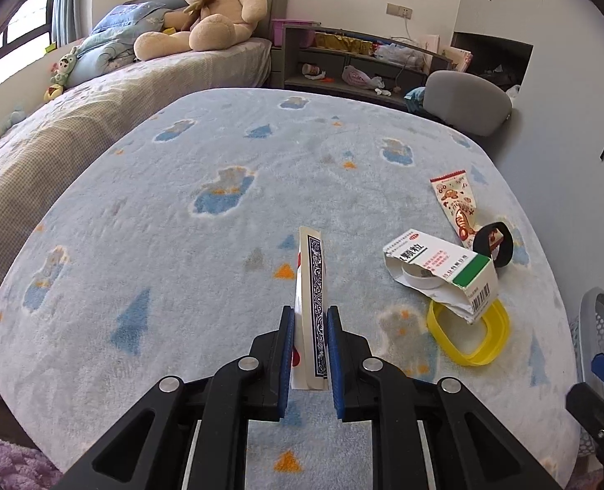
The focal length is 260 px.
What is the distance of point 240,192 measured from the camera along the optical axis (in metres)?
0.246

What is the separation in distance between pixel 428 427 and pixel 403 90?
158.7cm

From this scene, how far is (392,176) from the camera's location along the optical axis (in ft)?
0.953

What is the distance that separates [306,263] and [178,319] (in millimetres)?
99

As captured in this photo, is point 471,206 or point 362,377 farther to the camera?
point 471,206

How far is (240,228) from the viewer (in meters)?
0.215

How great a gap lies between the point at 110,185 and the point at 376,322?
1.106ft

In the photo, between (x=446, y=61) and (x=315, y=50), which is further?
(x=315, y=50)

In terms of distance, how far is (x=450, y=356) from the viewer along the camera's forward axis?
0.478 ft

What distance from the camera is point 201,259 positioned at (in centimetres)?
19.1

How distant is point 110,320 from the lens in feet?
0.479

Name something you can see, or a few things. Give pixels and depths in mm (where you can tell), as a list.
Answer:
- black ring [494,250]
- flat playing-card box [311,289]: 128 mm
- light blue blanket [183,244]: 200 mm
- torn white medicine box [444,271]: 144 mm
- teddy bear [208,16]
- snack wrapper [456,206]: 234 mm

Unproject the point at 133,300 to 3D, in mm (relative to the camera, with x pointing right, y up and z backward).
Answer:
(-130, -41, -161)

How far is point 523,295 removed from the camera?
18.6 cm

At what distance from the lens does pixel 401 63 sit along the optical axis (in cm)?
114.5

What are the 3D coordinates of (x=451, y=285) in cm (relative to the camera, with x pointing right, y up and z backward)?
(9.4, -2.4, -13.9)

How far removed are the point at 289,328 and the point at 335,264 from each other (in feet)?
0.336

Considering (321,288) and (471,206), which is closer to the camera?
(321,288)
